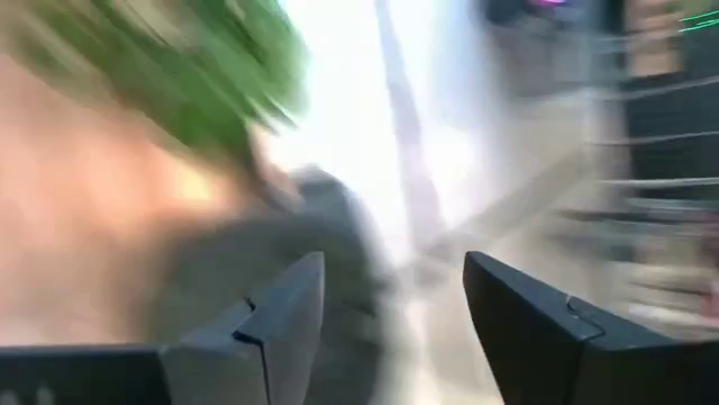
The image puts the point at (80,114) at a depth of 26.2 centimetres.
Relative to the camera, the point at (180,72) sits at a depth of 21.1 centimetres.
Looking through the camera, the point at (239,365) is about 4.9 centimetres away.
The scene depth at the point at (20,167) is 24.0 centimetres.
